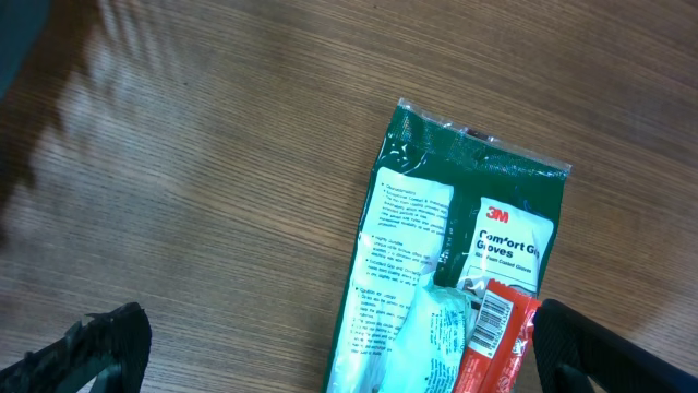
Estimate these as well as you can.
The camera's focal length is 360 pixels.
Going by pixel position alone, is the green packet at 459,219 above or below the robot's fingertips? above
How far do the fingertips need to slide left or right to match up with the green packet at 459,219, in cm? right 7.1cm
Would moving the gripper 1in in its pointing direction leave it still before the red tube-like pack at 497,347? yep
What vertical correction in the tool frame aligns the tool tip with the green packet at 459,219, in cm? down 4.2cm
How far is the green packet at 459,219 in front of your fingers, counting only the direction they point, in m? 0.128m
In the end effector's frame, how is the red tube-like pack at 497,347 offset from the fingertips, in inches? right 3.1in, then down 3.2in, then forward 2.4in
